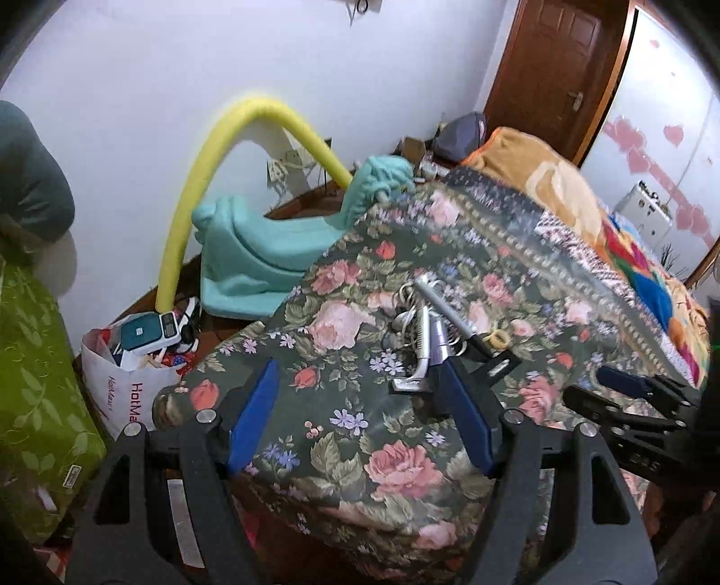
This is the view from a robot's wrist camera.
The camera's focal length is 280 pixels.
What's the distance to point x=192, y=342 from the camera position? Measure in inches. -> about 26.3 inches
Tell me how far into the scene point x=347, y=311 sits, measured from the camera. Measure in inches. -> about 9.7 inches
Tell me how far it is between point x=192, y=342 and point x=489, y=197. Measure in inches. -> about 31.5 inches
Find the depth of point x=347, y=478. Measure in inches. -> about 6.5 inches
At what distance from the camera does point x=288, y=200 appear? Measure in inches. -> about 39.7 inches
